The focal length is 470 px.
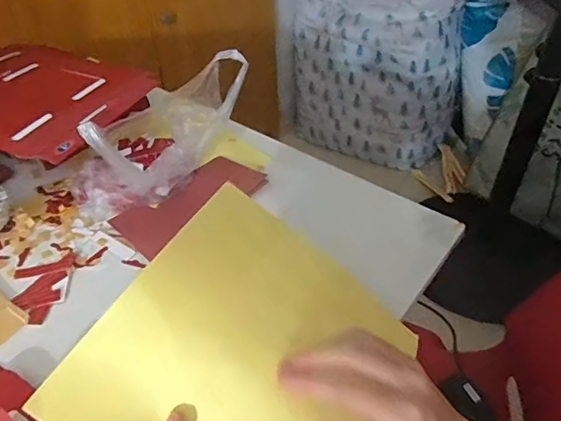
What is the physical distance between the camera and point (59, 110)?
59.2 centimetres

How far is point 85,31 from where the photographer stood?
953 millimetres

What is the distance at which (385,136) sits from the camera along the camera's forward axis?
1458 mm

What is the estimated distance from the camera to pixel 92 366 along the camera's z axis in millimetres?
272

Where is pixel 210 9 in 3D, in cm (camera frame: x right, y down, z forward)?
(-17.8, -51.6, 119.5)

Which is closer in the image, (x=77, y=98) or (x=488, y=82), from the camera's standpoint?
(x=77, y=98)

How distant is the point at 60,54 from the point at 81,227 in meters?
0.34

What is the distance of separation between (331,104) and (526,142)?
58.5 centimetres

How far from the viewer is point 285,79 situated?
153.2 centimetres

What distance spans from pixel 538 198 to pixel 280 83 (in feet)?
2.75

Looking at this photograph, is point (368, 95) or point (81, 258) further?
point (368, 95)

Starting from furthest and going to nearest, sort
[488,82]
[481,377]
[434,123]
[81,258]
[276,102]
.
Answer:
[276,102]
[434,123]
[488,82]
[481,377]
[81,258]

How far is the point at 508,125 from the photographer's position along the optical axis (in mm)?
1156

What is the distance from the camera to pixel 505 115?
1157 millimetres

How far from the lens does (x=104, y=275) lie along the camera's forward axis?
0.50m

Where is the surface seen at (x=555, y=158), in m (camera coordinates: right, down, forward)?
(0.656, -0.124, 1.109)

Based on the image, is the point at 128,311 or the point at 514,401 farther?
the point at 514,401

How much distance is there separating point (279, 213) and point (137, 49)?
0.66m

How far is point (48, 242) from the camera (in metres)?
0.53

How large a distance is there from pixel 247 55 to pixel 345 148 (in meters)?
0.43

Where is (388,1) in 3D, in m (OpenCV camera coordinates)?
(0.284, -0.550, 1.225)

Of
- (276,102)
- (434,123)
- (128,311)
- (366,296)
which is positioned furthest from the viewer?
(276,102)

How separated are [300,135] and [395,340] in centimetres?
126.0
